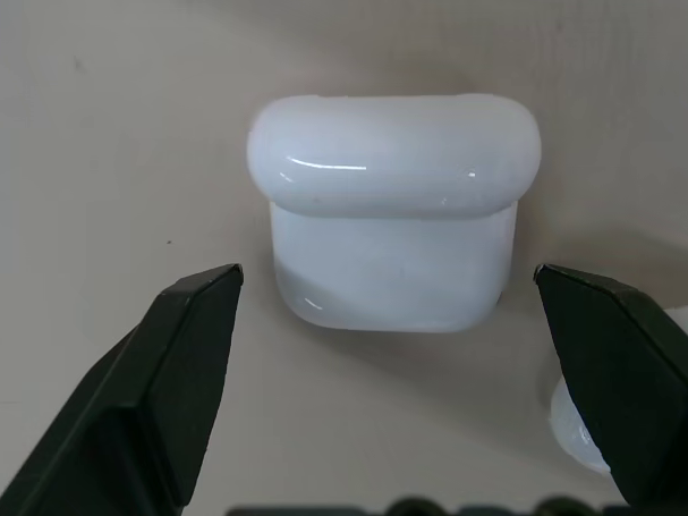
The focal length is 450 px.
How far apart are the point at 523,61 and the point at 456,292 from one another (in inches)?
1.83

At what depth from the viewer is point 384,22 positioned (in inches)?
3.42

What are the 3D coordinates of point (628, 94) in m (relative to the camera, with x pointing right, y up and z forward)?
(0.055, 0.032, 0.085)

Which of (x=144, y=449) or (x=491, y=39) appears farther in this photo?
(x=491, y=39)

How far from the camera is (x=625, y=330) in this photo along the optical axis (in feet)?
0.23

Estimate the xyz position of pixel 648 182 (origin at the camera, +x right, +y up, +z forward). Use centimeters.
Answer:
(6.3, 1.6, 9.0)

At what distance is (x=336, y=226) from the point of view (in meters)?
0.09

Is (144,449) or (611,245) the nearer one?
(144,449)

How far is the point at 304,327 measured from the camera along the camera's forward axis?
107 millimetres

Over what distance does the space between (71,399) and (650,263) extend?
0.11 metres

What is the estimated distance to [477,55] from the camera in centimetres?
8.6

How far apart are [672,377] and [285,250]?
2.66 inches

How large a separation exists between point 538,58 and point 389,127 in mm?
36

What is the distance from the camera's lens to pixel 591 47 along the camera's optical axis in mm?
84

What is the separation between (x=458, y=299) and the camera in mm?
89

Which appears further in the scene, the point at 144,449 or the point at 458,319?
the point at 458,319

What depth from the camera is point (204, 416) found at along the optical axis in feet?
0.25

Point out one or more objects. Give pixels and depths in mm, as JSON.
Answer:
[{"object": "white case", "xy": [393, 210], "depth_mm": 74}]
